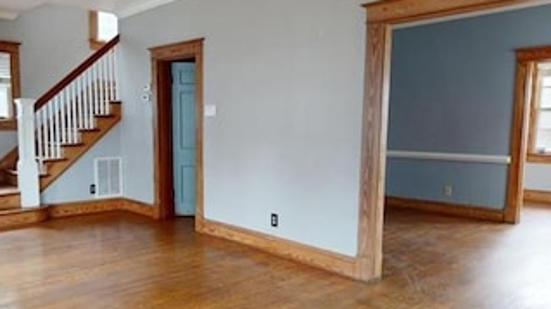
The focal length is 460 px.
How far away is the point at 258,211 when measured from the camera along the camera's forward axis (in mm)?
4705

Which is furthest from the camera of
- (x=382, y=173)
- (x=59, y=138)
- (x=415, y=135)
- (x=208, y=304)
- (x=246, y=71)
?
(x=415, y=135)

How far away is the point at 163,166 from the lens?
5.88 metres

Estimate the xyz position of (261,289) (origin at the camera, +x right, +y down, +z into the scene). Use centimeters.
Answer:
(-13, 105, 356)

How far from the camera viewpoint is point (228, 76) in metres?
4.88

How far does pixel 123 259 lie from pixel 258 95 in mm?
2035

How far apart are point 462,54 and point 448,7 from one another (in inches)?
155

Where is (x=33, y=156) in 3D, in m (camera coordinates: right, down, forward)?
(-3.07, 0.02, 5.50)

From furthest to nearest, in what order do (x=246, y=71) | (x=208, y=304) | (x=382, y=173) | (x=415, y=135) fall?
(x=415, y=135) > (x=246, y=71) > (x=382, y=173) > (x=208, y=304)

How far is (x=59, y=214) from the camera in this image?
582 centimetres

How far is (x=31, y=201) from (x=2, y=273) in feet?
7.09

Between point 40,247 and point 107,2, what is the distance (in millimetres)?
3230

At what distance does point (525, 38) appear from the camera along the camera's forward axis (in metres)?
6.54

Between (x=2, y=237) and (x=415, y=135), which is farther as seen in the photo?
(x=415, y=135)

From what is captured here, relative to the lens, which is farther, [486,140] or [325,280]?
[486,140]

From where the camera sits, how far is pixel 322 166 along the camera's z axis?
4.14 m

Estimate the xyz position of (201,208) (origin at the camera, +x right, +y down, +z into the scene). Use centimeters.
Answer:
(-90, 63, 531)

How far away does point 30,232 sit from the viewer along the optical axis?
499 centimetres

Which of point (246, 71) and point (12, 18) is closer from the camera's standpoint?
point (246, 71)

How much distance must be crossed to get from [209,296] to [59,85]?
397 centimetres

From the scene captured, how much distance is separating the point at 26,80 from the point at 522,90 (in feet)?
23.2

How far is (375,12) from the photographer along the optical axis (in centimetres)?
372

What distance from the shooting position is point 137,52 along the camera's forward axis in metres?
5.99
